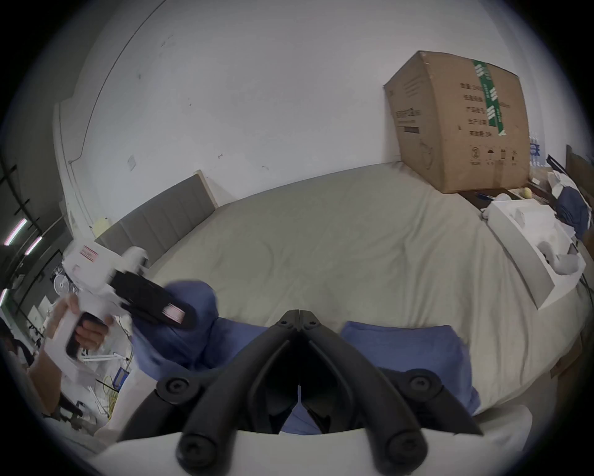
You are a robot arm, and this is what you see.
Q: farther from camera: point column 440, row 329 or point column 296, row 160?
A: Point column 296, row 160 is further.
Q: Could you check which is nearer to the camera, point column 187, row 276 or point column 248, row 109?
A: Closer: point column 187, row 276
Q: I'd like the distance from the camera to point column 345, row 134.
A: Somewhere near 96.6 centimeters.
Q: What's the camera depth reading for point column 342, row 162?
A: It's 107.1 centimeters away.
Q: I need the actual distance from point column 345, row 134 to point column 342, row 162, not the on-screen one.
A: 18.5 centimeters
Q: Tell me how far into the scene point column 301, row 261 sits, measured from the camera.
A: 42.5 centimeters, roughly.
